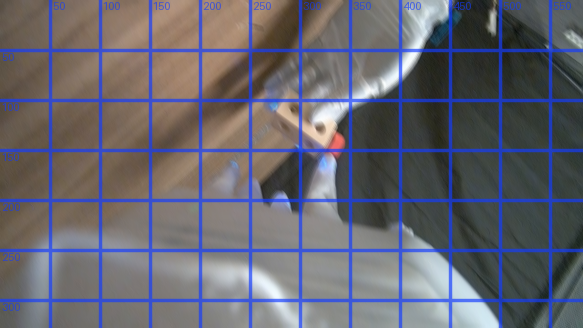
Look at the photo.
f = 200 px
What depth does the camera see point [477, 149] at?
692 mm
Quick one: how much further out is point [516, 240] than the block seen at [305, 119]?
398 mm
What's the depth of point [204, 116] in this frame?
254 mm
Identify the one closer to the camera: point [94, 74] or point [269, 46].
point [94, 74]
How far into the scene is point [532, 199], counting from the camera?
656 mm
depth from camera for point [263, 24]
223 mm
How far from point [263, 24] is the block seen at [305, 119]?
107 mm
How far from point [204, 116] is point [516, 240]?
918 mm
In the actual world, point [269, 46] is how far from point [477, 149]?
793 mm
